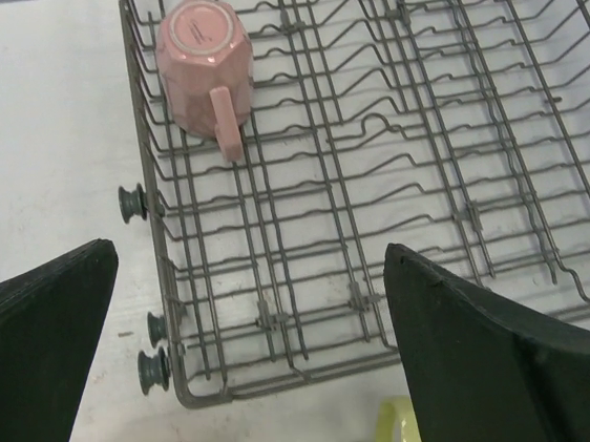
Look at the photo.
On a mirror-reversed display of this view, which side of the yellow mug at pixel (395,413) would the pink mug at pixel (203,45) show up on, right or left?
right
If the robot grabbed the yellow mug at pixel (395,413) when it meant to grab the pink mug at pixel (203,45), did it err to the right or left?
right
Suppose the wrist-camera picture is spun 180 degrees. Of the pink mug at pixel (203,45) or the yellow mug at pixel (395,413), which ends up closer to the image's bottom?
the pink mug
